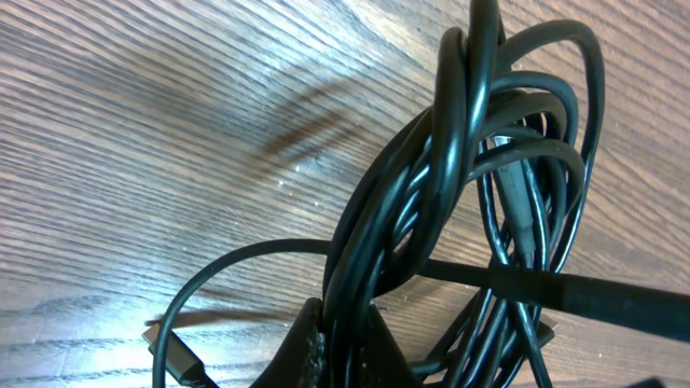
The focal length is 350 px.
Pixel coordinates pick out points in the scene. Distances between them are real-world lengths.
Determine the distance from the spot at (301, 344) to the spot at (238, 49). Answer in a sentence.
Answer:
The vector from the spot at (301, 344) to the spot at (238, 49) has a length of 12.6 cm.
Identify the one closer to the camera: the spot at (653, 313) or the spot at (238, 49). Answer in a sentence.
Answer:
From the camera's viewpoint, the closer of the spot at (653, 313) and the spot at (238, 49) is the spot at (653, 313).
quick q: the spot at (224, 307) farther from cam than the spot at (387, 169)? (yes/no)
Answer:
yes
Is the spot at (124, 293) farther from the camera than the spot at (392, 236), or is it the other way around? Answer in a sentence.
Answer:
Looking at the spot at (124, 293) and the spot at (392, 236), the one further back is the spot at (124, 293).
